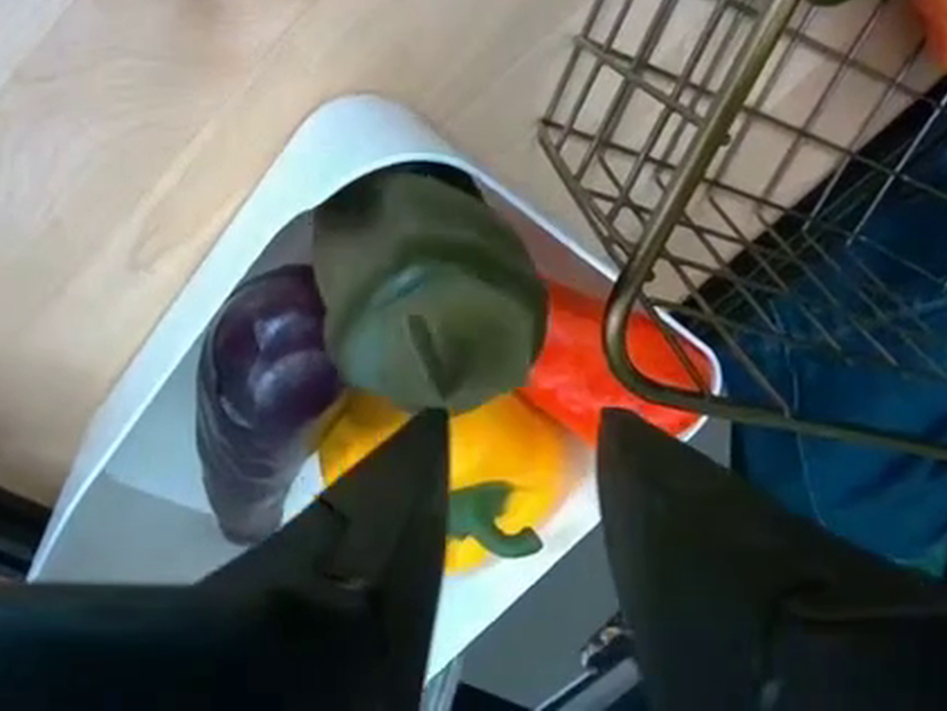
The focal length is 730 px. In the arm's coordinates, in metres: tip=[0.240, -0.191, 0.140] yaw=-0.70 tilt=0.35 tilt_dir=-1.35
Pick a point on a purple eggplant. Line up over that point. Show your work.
Purple eggplant: at (259, 388)
Where the gripper would land: (436, 321)
Error right in the picture ≈ -0.036 m
Error up in the picture ≈ -0.042 m
Picture right, in the arm's axes = (cos(yaw), sin(yaw)) = (cos(-0.70), sin(-0.70)) = (0.765, -0.644)
Picture up, in the arm's axes = (-sin(yaw), cos(yaw)) = (0.644, 0.765)
Move = error right · picture right + error up · picture up = -0.036 · (0.765, -0.644) + (-0.042) · (0.644, 0.765) = (-0.055, -0.009) m
New position = tip + move = (0.240, -0.191) + (-0.055, -0.009) = (0.185, -0.200) m
Length of the move = √((-0.055)² + (-0.009)²) = 0.056 m
Lined up before the move (within 0.02 m)? 0.056 ≥ 0.02, so no
